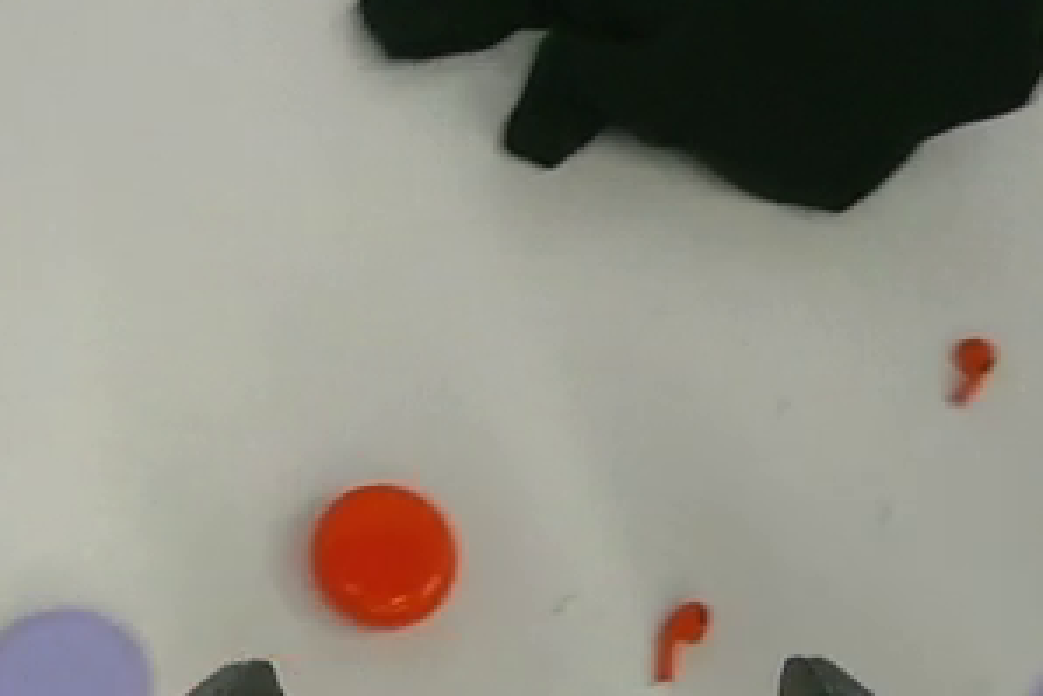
Q: depth of the red disc
A: roughly 44.5 centimetres
Q: will need to grip the red disc, how wide is it
A: roughly 4.7 centimetres
